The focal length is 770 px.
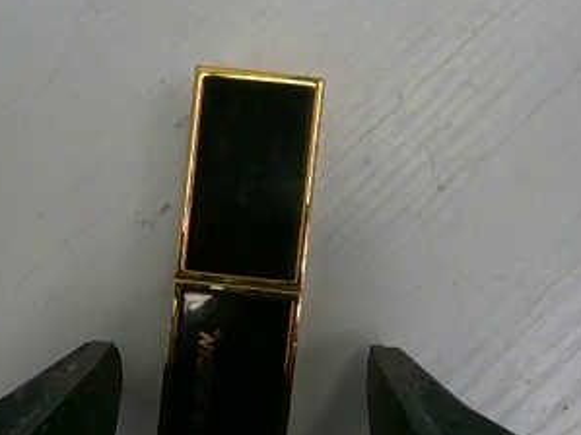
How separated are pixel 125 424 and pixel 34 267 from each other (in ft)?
0.12

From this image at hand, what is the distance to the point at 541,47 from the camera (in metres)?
0.16

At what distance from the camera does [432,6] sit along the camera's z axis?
0.16 metres

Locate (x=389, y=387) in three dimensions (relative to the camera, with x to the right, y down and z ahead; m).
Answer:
(0.016, 0.027, 0.122)

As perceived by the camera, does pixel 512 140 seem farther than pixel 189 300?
Yes

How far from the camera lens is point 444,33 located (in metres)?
0.16

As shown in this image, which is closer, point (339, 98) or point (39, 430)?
point (39, 430)

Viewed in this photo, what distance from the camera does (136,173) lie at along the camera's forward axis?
0.15 metres

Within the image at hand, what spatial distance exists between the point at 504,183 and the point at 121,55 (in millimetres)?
81

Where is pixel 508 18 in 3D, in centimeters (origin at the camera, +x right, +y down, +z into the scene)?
(4.3, -4.0, 15.7)

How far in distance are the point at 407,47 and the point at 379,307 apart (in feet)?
0.17

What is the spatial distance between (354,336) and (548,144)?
0.179 feet

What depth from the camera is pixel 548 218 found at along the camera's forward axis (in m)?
0.15

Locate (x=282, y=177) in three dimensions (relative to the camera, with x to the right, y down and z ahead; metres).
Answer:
(-0.001, -0.007, 0.131)

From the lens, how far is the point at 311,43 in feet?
0.51

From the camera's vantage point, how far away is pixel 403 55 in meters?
0.16

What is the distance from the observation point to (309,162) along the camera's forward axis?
0.433 ft

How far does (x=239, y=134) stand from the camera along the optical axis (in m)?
0.13

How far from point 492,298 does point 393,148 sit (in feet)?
0.12

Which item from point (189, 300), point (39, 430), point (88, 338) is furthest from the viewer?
point (88, 338)

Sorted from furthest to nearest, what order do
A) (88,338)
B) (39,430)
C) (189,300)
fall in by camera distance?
(88,338), (189,300), (39,430)

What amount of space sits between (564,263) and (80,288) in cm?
9.7

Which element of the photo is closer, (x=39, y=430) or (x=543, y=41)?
(x=39, y=430)
